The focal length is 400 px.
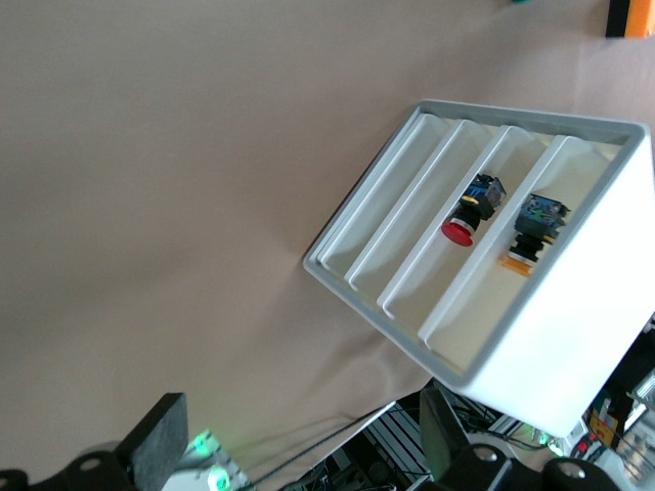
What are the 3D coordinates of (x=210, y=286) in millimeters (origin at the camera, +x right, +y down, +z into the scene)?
(-150, 46, 495)

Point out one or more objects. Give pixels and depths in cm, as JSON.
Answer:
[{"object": "drawer", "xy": [415, 217], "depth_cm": 47.5}]

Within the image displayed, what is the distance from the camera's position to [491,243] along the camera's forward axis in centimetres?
39.0

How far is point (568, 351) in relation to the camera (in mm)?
388

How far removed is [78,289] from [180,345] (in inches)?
5.59

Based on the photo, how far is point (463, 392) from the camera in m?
0.343

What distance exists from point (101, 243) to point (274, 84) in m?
0.251

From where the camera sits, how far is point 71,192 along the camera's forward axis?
1.234ft

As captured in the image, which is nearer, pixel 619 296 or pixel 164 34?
pixel 164 34

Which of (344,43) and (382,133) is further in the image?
(382,133)

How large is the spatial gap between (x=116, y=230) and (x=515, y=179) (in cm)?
43.2

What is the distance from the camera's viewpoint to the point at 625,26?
68.9 cm

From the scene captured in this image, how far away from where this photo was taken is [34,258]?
382 millimetres

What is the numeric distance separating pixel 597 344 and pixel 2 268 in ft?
1.946

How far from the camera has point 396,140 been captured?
0.538m

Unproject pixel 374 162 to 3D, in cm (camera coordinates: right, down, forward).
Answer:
(5.9, -12.0, 54.2)

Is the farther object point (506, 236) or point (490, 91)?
point (490, 91)

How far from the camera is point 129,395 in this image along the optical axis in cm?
49.5
